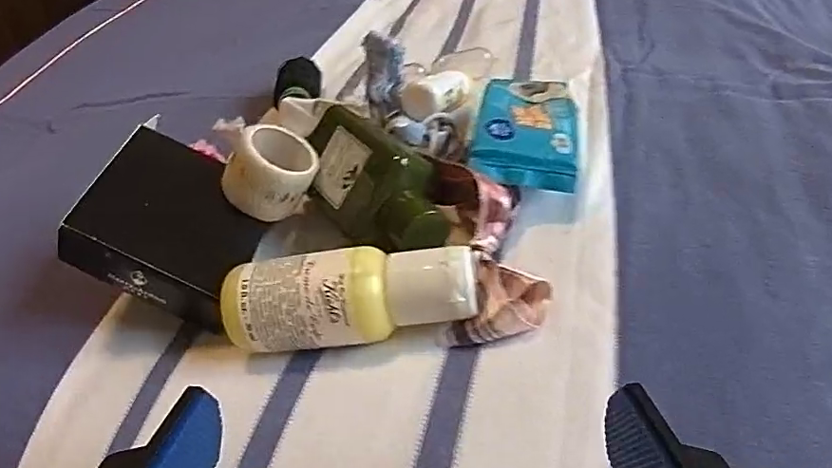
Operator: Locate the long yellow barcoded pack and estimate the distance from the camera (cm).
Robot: I can't see the long yellow barcoded pack here.
Operator: Find the white tape roll and give the pixel.
Robot: x=273, y=172
Operator: Find the green bottle. Give the pixel, then the depth in cm.
Robot: x=377, y=181, 21.5cm
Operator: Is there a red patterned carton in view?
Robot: No
Operator: Point to a yellow lotion bottle.
Robot: x=349, y=297
